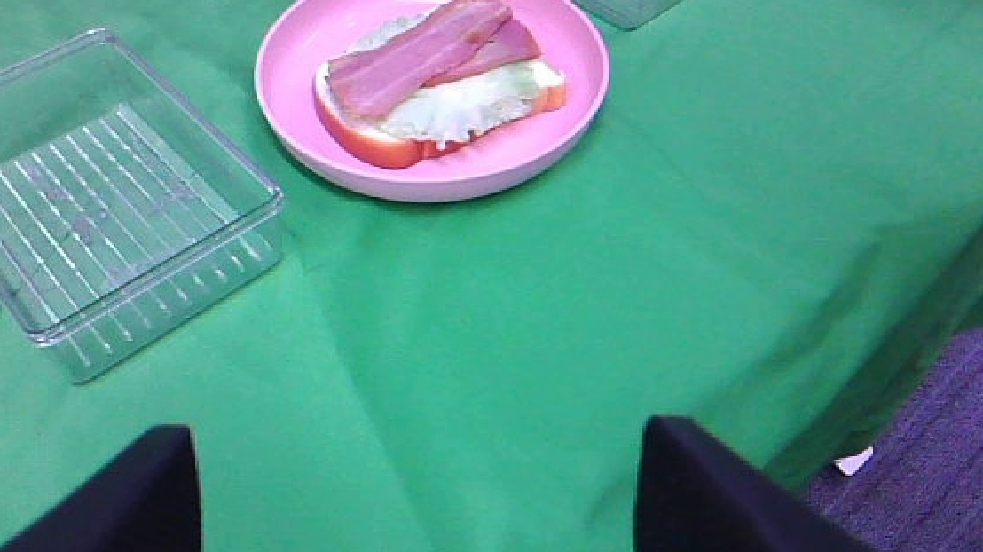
[INFO] gripper tip distance to the green cloth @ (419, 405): 28.9 centimetres
[INFO] forward reach from fingertips to the bacon strip @ (371, 82): 41.3 centimetres
